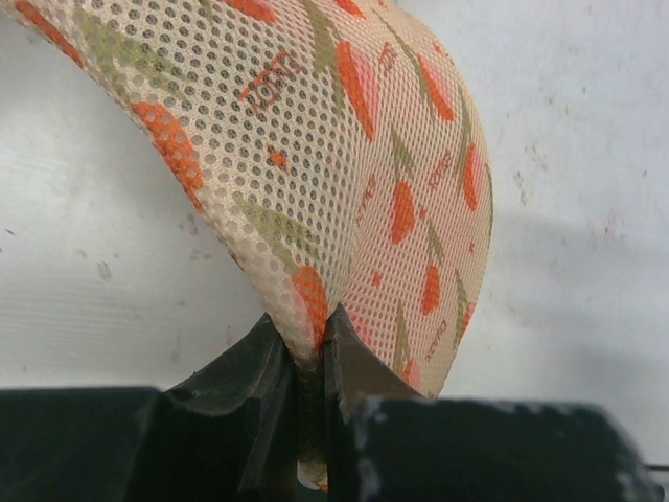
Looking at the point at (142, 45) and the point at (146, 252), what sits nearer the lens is the point at (142, 45).
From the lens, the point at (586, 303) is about 41.9 cm away.
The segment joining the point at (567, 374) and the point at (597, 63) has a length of 28.9 cm.
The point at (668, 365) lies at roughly 45.7 cm from the camera.
